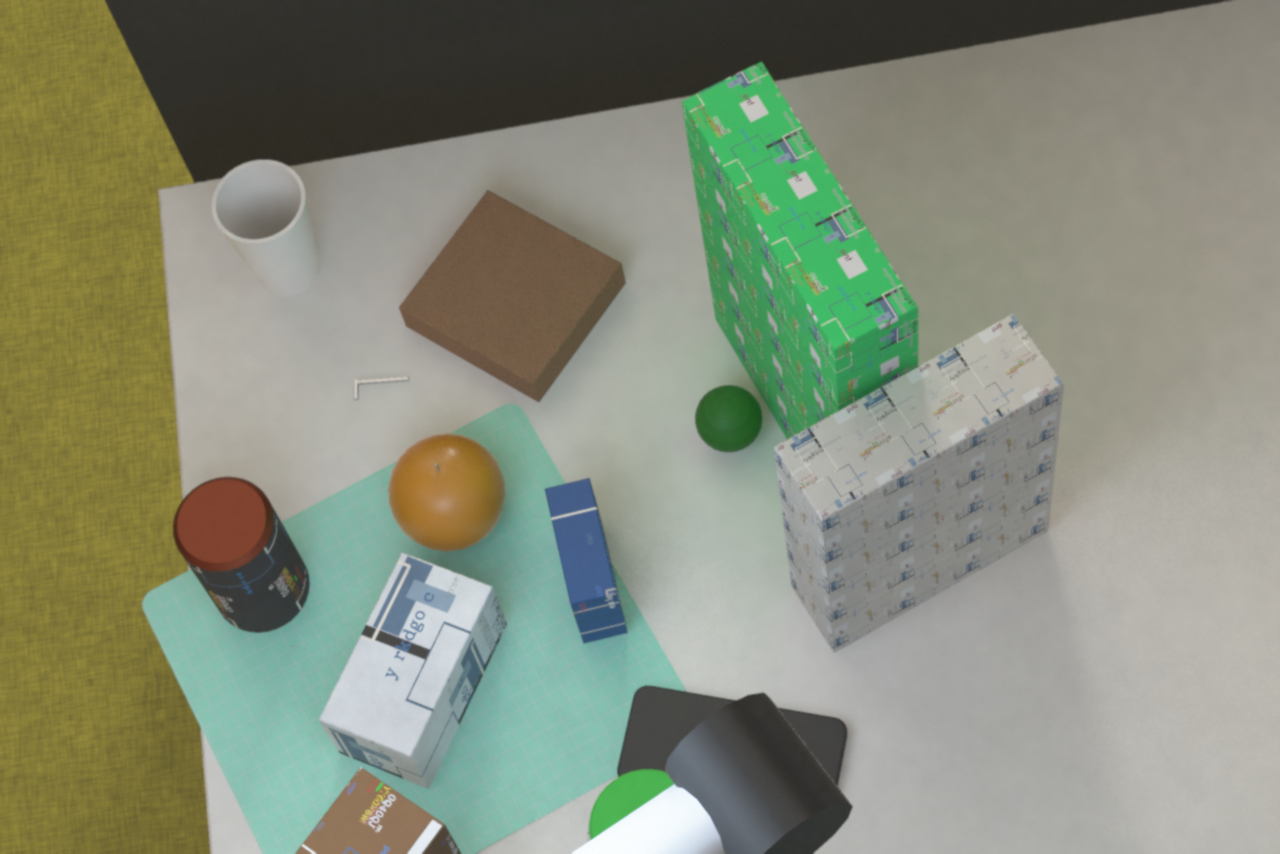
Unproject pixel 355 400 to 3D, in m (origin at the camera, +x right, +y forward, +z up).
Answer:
(-0.200, 1.903, 0.019)

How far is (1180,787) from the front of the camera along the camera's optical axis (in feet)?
5.679

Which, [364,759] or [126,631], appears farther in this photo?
[126,631]

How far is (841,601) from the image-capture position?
171.5cm

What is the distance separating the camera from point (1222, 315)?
1866 mm

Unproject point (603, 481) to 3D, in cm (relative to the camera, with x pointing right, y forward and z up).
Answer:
(-2.5, 185.9, -3.7)

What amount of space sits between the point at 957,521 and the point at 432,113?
2.183 feet

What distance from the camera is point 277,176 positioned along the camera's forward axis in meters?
1.887

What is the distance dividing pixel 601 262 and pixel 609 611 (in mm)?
268

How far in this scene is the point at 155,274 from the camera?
2.695 meters

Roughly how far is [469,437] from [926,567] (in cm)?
34.3

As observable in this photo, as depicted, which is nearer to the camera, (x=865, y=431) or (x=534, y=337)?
(x=865, y=431)

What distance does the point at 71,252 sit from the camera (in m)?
2.715

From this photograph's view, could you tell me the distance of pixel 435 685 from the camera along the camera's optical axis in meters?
1.732

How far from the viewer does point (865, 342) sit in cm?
156.9

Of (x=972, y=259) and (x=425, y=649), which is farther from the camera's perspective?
(x=972, y=259)

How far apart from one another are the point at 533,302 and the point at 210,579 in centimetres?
30.9
